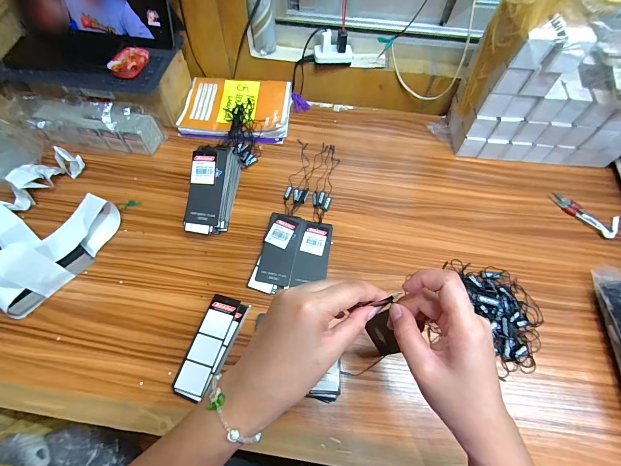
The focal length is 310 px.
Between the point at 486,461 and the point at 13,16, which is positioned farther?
the point at 13,16

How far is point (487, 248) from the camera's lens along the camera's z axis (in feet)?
1.620

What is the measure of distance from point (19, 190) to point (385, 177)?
594mm

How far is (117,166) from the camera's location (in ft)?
1.833

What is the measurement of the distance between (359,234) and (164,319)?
309 millimetres

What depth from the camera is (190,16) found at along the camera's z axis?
1.843 feet

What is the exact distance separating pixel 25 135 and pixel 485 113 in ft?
2.571

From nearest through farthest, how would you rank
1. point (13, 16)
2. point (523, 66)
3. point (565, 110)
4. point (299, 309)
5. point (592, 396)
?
point (299, 309) → point (592, 396) → point (523, 66) → point (565, 110) → point (13, 16)

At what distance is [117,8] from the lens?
515 mm

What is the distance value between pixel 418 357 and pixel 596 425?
0.329m

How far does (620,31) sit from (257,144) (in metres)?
0.529

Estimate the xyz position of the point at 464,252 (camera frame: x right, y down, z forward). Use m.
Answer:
(0.241, 0.031, 0.486)

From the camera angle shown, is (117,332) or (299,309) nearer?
(299,309)

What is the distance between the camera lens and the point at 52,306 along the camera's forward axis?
42.6cm

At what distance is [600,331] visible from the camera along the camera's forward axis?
1.389ft

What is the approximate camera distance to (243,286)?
442 mm

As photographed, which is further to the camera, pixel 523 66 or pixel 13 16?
pixel 13 16

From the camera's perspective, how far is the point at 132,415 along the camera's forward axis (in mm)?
363

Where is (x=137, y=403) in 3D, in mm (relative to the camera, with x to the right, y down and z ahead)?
(-204, 202, 368)

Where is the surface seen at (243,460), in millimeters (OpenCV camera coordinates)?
(-89, 304, 414)

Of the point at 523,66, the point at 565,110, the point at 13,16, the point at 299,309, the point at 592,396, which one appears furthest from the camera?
the point at 13,16

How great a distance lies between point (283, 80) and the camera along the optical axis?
0.643 m

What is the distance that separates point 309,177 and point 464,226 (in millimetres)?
271
